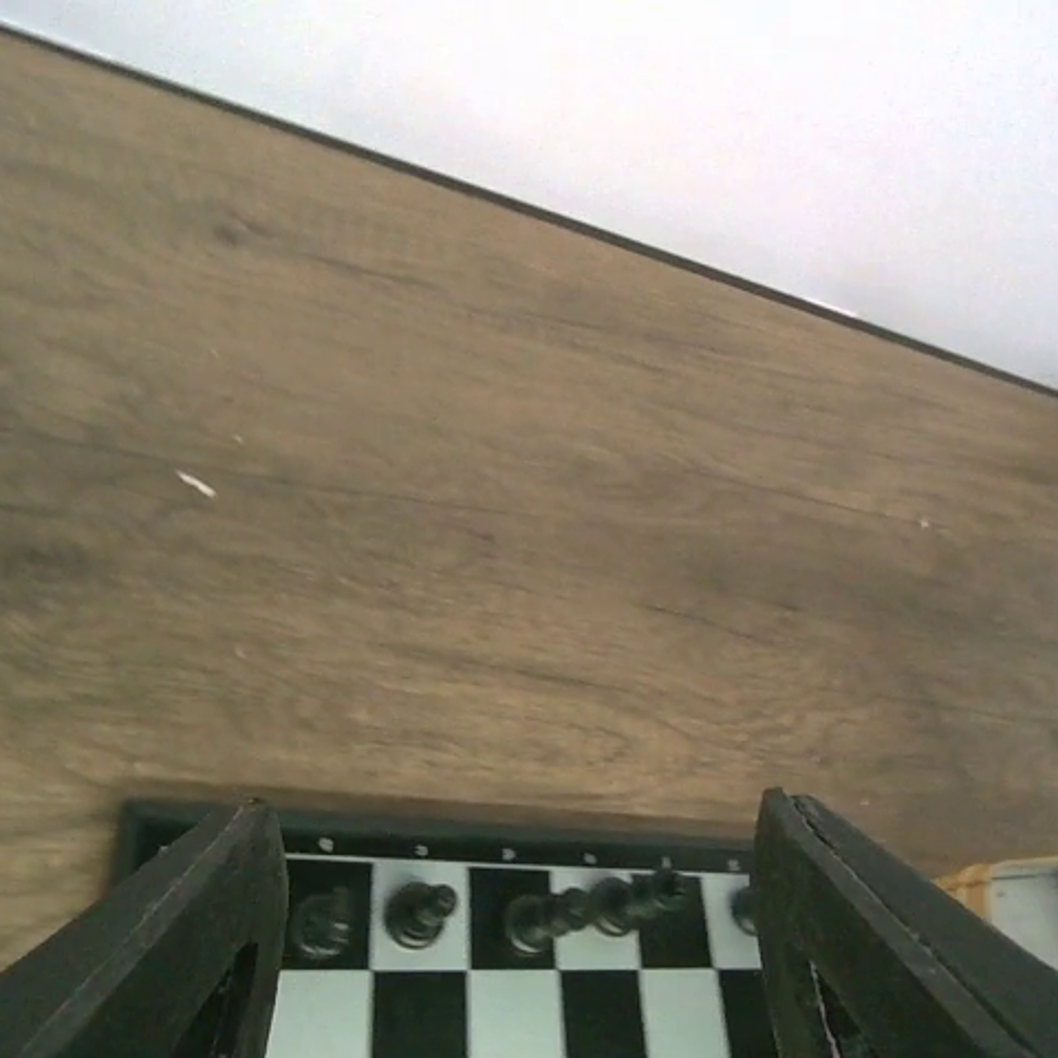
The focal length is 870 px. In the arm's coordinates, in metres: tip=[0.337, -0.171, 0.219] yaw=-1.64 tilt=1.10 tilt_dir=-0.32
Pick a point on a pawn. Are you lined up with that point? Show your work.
Pawn: pixel (415, 913)
Going straight down, the gripper lands at: (217, 1023)
Offset right in the image ≈ 0.051 m
Offset up in the image ≈ 0.031 m
Image right, in the arm's axes = (cos(yaw), sin(yaw)) = (cos(-1.64), sin(-1.64)) = (-0.069, -0.998)
Image up, in the arm's axes = (-sin(yaw), cos(yaw)) = (0.998, -0.069)
Move = offset right · image right + offset up · image up = 0.051 · (-0.069, -0.998) + 0.031 · (0.998, -0.069) = (0.027, -0.053) m
Target = tip + move = (0.337, -0.171) + (0.027, -0.053) = (0.364, -0.224) m
Distance to move = √(0.027² + (-0.053)²) = 0.059 m
Lined up (within 0.02 m)? 0.059 ≥ 0.02, so no
